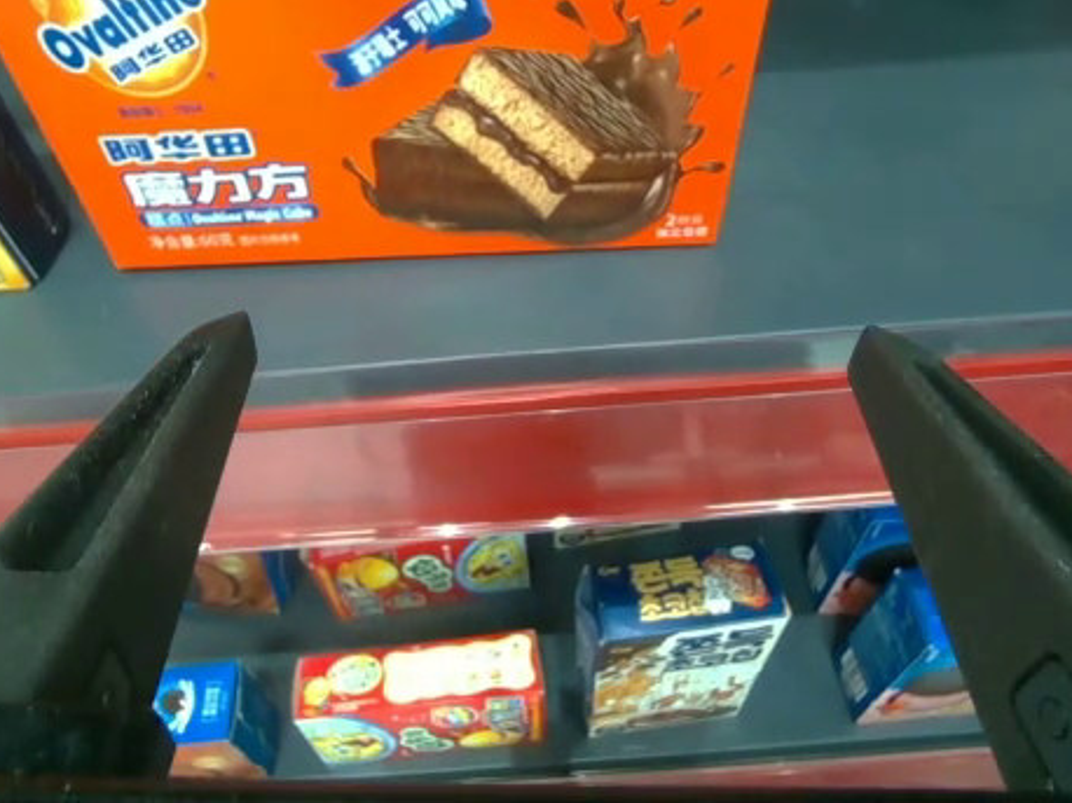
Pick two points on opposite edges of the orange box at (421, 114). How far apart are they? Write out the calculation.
Physical span ≈ 16.6 cm
Endpoints: (33, 114), (743, 114)
Span in pixels = 743 - 33 = 710 px
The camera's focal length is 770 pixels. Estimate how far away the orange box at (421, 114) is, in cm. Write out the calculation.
Distance from the camera = focal length × physical span / span in pixels = 770 × 16.6 / 710 = 18.0 cm
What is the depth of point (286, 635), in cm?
52.1
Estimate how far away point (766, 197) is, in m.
0.216
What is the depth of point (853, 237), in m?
0.204
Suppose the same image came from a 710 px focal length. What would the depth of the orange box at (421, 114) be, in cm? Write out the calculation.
Distance from the camera = focal length × physical span / span in pixels = 710 × 16.6 / 710 = 16.6 cm
